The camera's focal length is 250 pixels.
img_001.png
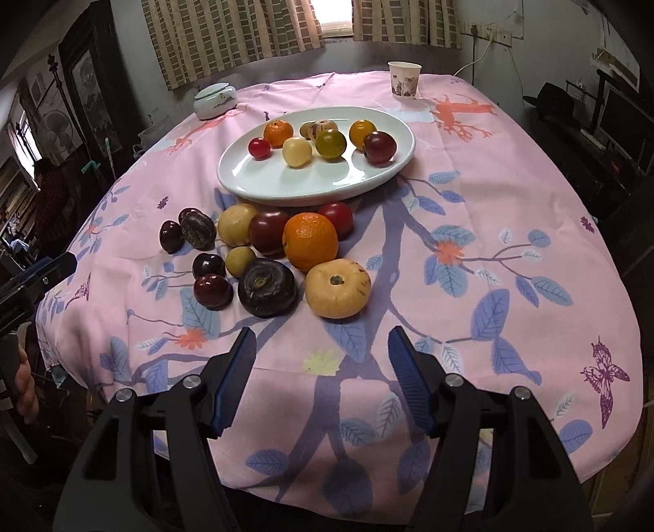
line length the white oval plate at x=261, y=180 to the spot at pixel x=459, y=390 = 11.7 inches
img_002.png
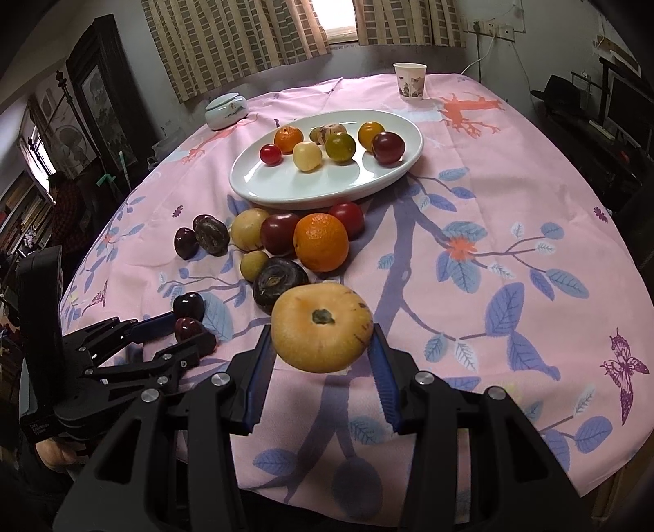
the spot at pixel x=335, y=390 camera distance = 4.9 inches
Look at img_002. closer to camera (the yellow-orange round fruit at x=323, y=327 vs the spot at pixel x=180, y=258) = the yellow-orange round fruit at x=323, y=327
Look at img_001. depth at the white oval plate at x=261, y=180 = 11.5 inches
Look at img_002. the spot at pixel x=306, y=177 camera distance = 11.7 inches
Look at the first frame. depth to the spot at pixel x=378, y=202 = 9.7 inches
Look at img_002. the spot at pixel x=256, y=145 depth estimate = 13.9 inches
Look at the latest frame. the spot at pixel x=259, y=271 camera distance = 7.9 inches
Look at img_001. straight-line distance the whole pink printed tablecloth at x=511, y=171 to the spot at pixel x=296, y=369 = 13.1 inches
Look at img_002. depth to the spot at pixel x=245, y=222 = 9.1 inches
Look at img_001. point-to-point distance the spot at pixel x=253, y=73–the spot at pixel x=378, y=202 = 50.5 inches
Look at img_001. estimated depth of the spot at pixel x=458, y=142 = 12.0 inches
